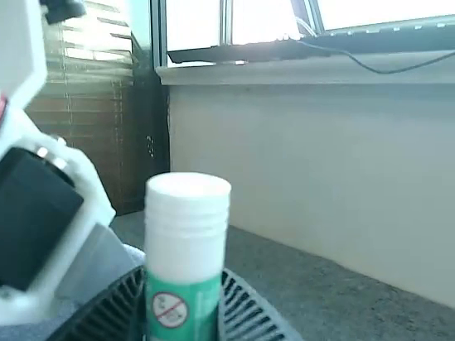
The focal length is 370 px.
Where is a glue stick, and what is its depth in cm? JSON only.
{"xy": [186, 203], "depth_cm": 9.2}
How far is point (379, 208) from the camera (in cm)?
47.4
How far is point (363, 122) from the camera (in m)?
0.461
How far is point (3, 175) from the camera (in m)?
0.103
